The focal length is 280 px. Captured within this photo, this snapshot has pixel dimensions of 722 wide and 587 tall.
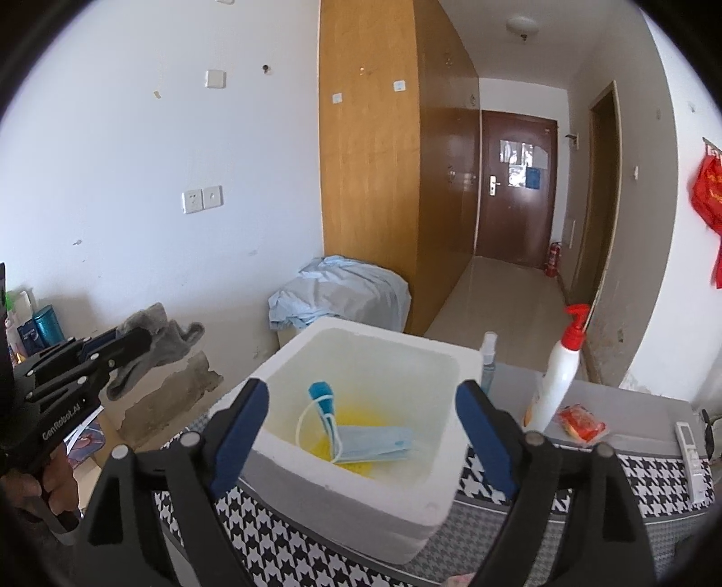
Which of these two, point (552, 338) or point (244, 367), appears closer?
point (244, 367)

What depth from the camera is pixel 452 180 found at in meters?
1.76

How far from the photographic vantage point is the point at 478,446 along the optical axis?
0.08 m

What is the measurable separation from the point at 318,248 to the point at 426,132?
0.90m

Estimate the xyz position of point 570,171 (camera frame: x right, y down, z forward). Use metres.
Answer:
(2.522, -1.638, 2.315)

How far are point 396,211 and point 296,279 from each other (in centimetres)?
62.6

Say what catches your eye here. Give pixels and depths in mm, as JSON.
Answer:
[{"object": "white foam box", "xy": [289, 456], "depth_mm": 149}]

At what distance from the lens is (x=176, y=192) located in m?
0.78

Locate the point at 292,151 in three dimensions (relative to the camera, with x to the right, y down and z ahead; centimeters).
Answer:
(-34.8, -78.5, 121.2)

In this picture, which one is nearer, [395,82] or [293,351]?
[293,351]

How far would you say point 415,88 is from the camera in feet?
3.23

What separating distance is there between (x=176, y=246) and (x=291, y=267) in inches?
26.56

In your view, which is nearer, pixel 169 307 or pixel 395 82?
pixel 169 307

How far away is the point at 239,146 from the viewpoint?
37.37 inches

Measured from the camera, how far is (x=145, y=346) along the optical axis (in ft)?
0.49

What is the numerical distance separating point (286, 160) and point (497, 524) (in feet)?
4.86

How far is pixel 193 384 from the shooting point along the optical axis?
40.22 inches

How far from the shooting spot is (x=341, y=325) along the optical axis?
0.954 ft
